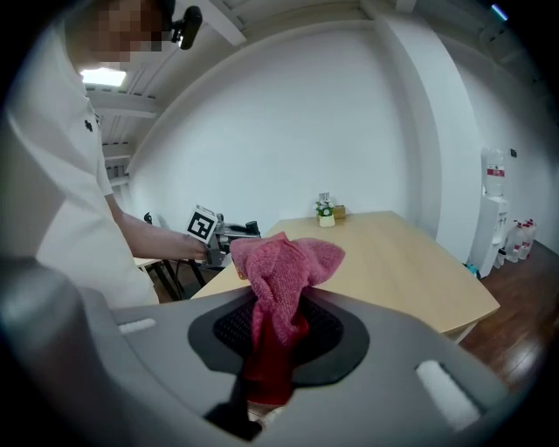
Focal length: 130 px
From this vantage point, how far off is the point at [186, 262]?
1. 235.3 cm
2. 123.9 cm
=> 1
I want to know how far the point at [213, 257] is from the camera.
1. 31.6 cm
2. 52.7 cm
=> 1
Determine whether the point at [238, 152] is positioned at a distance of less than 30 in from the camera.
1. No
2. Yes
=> 1
